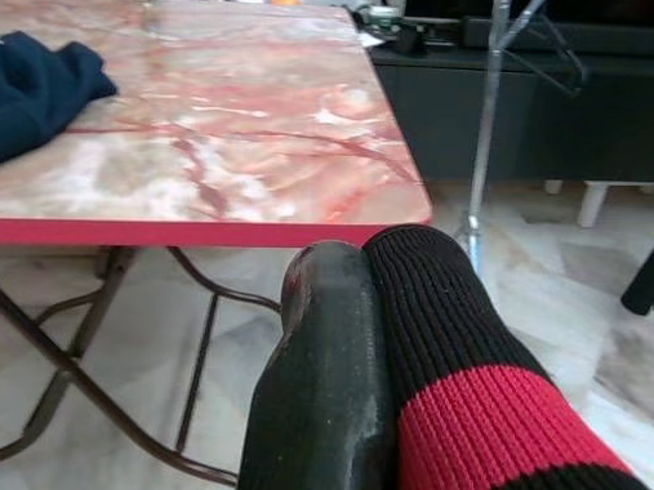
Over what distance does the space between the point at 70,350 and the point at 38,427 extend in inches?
7.05

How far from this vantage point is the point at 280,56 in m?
0.644

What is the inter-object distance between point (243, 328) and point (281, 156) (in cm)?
94.6

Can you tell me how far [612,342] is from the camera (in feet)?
4.209

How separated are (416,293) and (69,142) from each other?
0.401 m

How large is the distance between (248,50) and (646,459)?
104.9 centimetres

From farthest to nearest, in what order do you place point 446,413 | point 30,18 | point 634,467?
point 634,467 > point 30,18 > point 446,413

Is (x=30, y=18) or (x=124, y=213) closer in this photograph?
(x=124, y=213)

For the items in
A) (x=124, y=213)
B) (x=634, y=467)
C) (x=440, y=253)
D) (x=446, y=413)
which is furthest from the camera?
(x=634, y=467)

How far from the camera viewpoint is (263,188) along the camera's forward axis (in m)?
0.343

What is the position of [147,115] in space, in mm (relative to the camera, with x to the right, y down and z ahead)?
(-155, -112, 449)

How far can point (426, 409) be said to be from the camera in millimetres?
61

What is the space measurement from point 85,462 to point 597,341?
3.850 feet

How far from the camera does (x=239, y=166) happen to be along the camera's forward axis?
37.0 centimetres

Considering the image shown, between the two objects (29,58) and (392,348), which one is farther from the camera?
(29,58)

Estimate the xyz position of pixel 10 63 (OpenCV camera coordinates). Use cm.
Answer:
(-26.4, -15.2, 43.4)

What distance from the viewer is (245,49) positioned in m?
0.669

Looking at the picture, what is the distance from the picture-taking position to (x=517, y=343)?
0.221ft

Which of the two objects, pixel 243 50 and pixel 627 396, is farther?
pixel 627 396

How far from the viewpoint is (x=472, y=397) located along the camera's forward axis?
0.061 meters

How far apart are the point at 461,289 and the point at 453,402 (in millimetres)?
19

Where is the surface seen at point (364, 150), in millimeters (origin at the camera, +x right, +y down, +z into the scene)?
(29, -74, 404)

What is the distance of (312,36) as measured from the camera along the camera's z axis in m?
0.748
